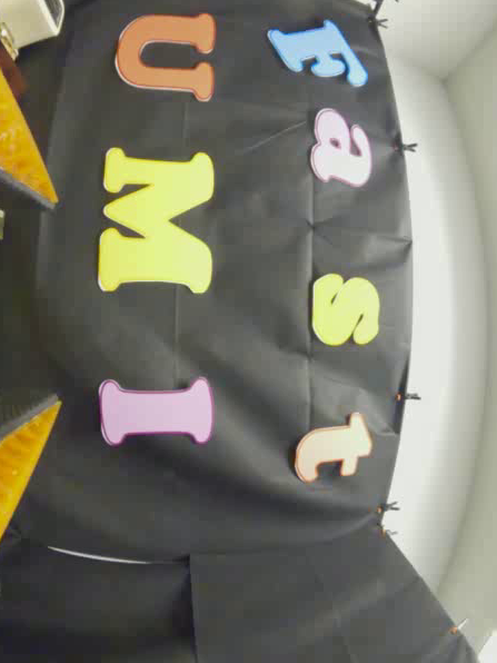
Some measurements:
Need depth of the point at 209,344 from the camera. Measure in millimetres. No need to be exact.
832 millimetres.
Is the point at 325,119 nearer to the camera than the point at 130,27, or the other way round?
The point at 130,27.
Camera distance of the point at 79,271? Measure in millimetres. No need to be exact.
721 millimetres.
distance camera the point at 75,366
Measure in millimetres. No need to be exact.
733 millimetres.
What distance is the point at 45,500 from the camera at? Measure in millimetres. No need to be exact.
721 millimetres.
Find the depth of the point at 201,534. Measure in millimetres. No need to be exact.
859 millimetres.
